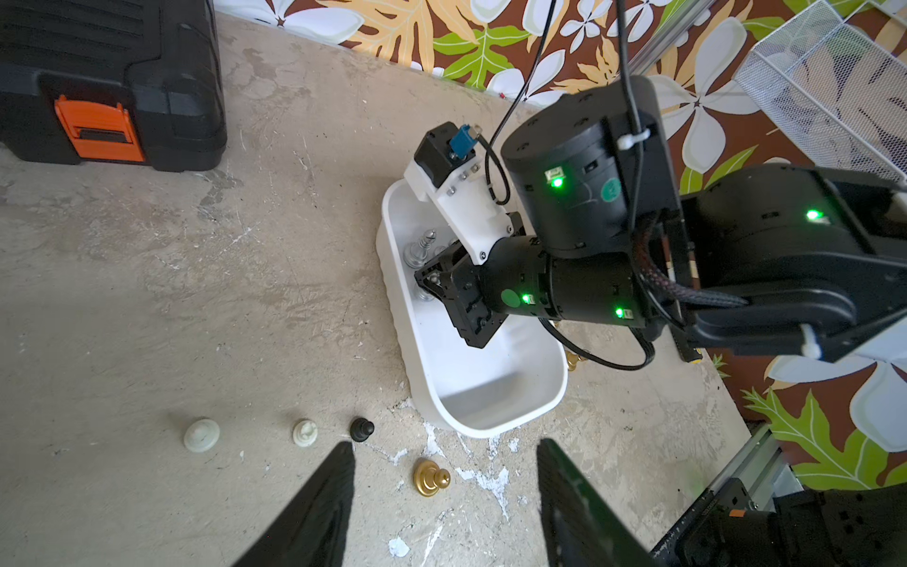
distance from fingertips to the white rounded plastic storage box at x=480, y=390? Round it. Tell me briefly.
My estimate: 25 cm.
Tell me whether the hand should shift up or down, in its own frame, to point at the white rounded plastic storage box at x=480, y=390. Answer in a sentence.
Move down.
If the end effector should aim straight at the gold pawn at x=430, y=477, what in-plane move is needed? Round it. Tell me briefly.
2 cm left and 18 cm down, roughly.
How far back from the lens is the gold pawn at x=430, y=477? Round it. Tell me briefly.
About 27 cm.
